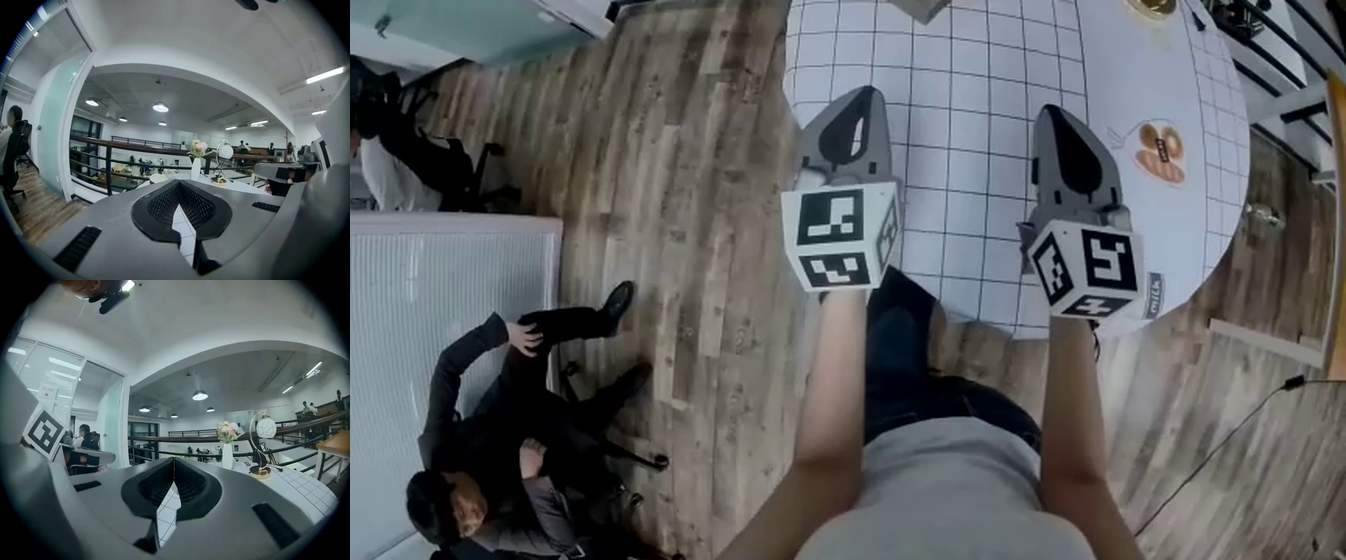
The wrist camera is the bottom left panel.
### Report the point-to-point distance between the vase located at (226, 455) and the surface at (155, 352). Answer in cm. Tell me briefly.
Roughly 221.6 cm.

### Looking at this photo, what's the depth of the vase located at (226, 455) (cm)? Tell me briefly.
It's about 47.4 cm away.

### For this photo, is the surface at (172, 489) or the surface at (231, 431) closer to the camera? Tell me briefly.
The surface at (172, 489), by the look of it.

### Am I right that the surface at (120, 353) is closer to the camera than the surface at (226, 353), or not?
No

### Any idea how far the surface at (141, 366) is from the surface at (120, 353) (cm)? Tell me briefly.
About 67.9 cm apart.

### Could you estimate how far the surface at (155, 352) is from the camera (cm)? Tell me briefly.
155.9 cm, roughly.

### Please determine how far apart the surface at (228, 425) and the surface at (172, 489) are. Answer in cm. Tell me briefly.
Close to 52.4 cm.

### quick check: the surface at (228, 425) or the surface at (141, 366) closer to cam? Tell me briefly.
The surface at (228, 425) is closest.

